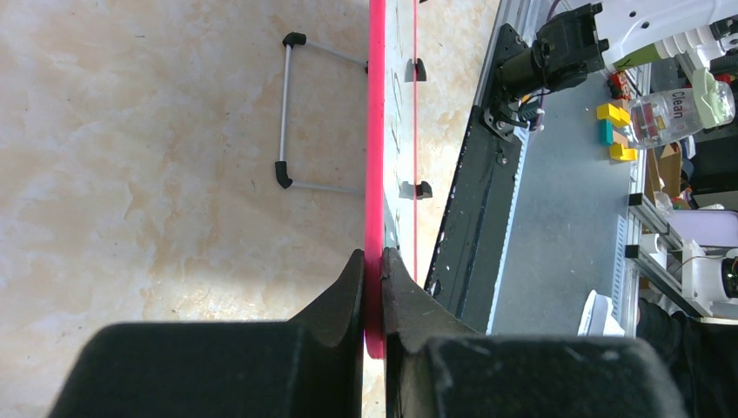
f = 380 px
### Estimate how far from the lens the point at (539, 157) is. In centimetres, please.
62.9 cm

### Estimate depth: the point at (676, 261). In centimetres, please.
92.5 cm

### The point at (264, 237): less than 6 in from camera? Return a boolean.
False

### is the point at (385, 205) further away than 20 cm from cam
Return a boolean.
False

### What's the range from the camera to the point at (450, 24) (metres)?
0.533 m

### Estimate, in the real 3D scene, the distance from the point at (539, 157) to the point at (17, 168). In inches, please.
25.3 in

